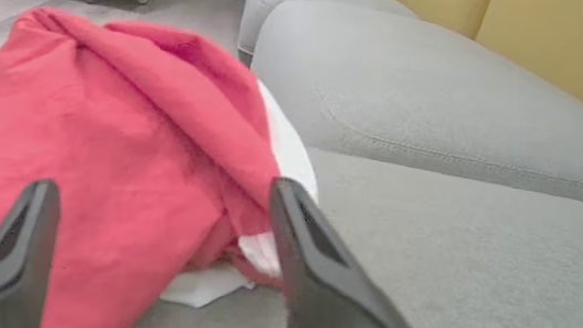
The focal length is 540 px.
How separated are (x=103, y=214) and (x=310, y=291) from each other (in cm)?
13.8

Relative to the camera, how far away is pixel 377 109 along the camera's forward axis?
74.2 centimetres

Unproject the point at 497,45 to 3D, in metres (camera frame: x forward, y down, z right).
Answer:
(1.604, -0.321, 0.542)

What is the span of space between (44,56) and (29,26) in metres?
0.023

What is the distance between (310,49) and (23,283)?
3.240 ft

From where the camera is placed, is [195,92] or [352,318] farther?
[195,92]

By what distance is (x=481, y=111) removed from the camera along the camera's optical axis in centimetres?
80.6

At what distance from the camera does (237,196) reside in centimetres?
23.9

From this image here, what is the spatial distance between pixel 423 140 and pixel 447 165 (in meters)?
0.039

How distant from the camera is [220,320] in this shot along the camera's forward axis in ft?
0.803

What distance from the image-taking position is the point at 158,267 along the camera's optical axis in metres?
0.205

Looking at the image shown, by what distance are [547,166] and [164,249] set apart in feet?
2.077

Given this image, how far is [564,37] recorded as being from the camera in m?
1.329

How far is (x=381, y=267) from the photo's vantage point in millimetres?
322

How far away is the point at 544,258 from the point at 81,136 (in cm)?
30.6

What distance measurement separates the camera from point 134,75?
0.241 metres

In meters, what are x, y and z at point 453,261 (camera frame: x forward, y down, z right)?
(0.348, 0.058, 0.093)

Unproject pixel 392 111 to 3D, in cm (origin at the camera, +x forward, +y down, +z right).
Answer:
(74.1, -6.8, 12.5)

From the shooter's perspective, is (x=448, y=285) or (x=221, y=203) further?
(x=448, y=285)

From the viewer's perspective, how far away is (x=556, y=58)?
1.334 metres

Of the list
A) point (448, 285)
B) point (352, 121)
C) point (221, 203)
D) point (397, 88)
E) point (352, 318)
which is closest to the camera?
point (352, 318)

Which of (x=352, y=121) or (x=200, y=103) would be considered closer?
(x=200, y=103)

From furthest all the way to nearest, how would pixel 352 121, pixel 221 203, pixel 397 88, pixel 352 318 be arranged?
pixel 397 88 > pixel 352 121 > pixel 221 203 > pixel 352 318
